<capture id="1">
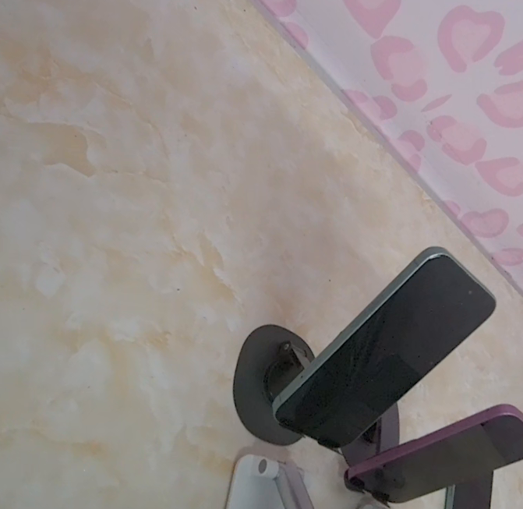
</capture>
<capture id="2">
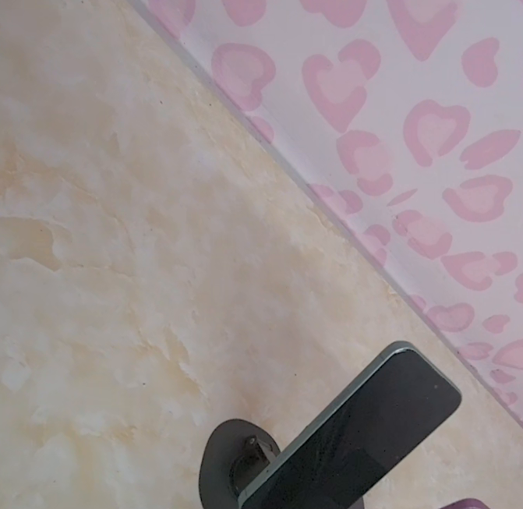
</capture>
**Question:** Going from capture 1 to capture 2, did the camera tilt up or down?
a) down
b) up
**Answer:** b) up

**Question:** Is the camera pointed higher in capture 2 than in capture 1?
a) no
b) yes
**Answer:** b) yes

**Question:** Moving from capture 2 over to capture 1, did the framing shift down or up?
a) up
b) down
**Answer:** b) down

